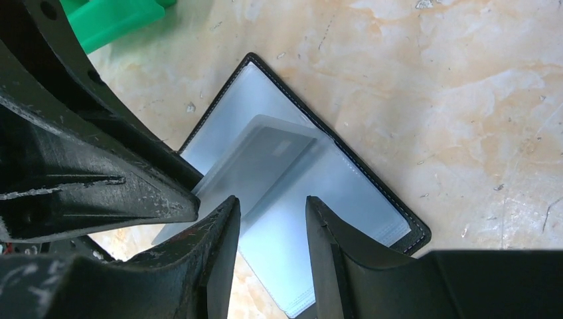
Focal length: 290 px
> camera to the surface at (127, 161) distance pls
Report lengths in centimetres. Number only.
12.1
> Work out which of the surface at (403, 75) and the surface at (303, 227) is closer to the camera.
surface at (403, 75)
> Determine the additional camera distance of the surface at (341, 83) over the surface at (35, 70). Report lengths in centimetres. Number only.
4.2
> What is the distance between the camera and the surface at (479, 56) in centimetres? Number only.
13.9
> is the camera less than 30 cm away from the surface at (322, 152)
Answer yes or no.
yes
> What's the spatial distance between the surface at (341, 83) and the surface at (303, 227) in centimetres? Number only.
9.2
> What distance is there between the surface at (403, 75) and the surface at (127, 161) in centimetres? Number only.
14.4
